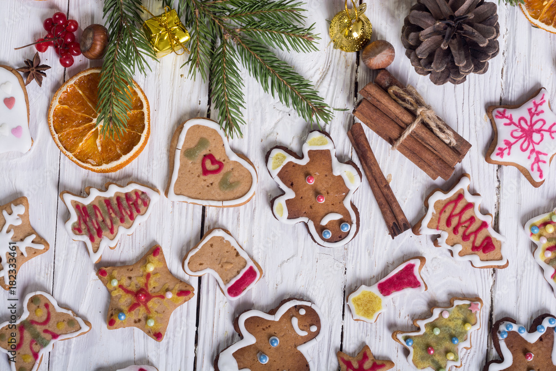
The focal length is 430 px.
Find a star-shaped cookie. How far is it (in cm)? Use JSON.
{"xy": [143, 293], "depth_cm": 28.7}
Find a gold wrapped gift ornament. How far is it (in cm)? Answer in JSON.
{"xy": [166, 33], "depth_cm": 25.8}
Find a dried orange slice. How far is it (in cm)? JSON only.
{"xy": [86, 129], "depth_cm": 27.8}
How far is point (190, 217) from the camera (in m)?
0.293
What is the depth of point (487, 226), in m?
0.290
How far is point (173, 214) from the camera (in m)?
0.292
